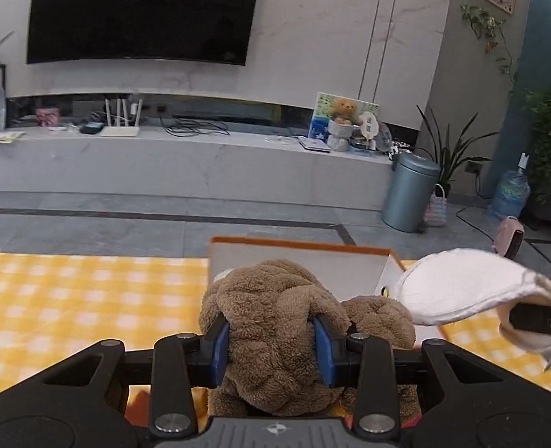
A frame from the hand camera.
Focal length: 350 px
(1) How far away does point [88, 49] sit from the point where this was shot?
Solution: 141.0 centimetres.
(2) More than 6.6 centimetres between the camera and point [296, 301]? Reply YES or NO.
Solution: YES.
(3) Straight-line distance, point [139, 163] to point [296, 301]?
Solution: 164.8 centimetres.
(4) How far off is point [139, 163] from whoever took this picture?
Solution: 160.8 centimetres.
